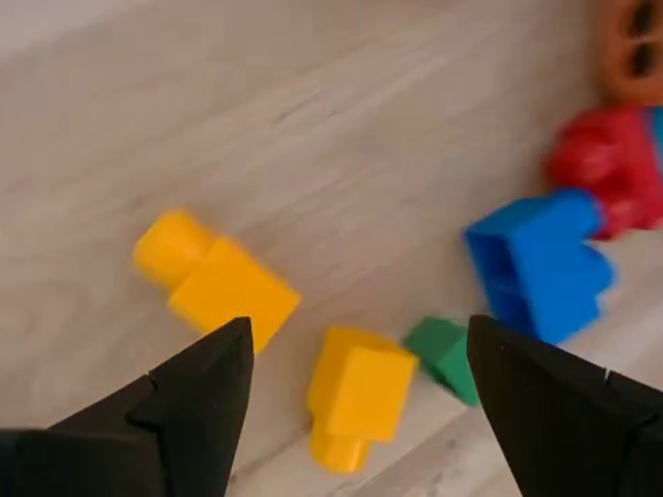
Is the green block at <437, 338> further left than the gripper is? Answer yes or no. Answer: no
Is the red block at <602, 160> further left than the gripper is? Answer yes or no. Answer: no
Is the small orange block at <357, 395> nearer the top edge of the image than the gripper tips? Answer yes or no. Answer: no
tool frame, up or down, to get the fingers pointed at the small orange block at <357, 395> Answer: down
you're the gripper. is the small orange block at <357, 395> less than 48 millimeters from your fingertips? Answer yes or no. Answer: no
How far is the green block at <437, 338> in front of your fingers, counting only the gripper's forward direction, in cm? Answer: 9 centimeters
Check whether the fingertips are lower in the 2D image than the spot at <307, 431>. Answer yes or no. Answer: no
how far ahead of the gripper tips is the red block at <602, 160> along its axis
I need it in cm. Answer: 12 centimeters
